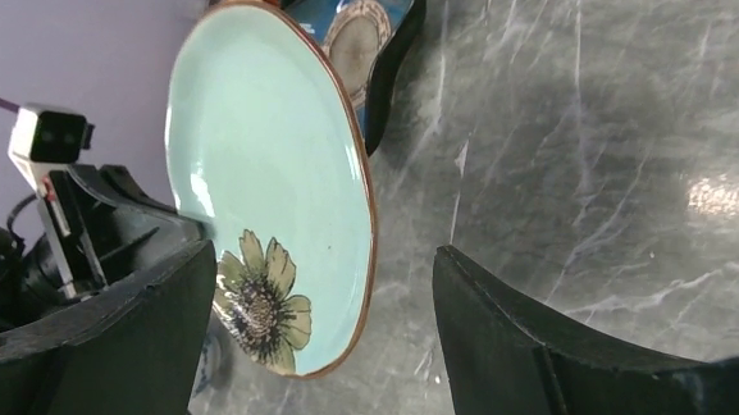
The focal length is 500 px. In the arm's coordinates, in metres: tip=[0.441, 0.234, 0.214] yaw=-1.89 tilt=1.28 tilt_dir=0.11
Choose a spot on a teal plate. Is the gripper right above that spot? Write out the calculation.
Teal plate: pixel (268, 162)
Spot straight below the gripper: (640, 267)
Error right in the picture ≈ -0.110 m
Error up in the picture ≈ 0.055 m
Picture right, in the arm's axes = (cos(yaw), sin(yaw)) = (cos(-1.89), sin(-1.89)) = (-0.314, -0.949)
Picture up, in the arm's axes = (-sin(yaw), cos(yaw)) = (0.949, -0.314)
Move = error right × picture right + error up × picture up = -0.110 × (-0.314, -0.949) + 0.055 × (0.949, -0.314) = (0.087, 0.087) m
Target = tip + move = (0.441, 0.234) + (0.087, 0.087) = (0.528, 0.321) m
Length of the move = √(0.087² + 0.087²) = 0.123 m
Lined up (within 0.02 m)? 0.123 ≥ 0.02, so no
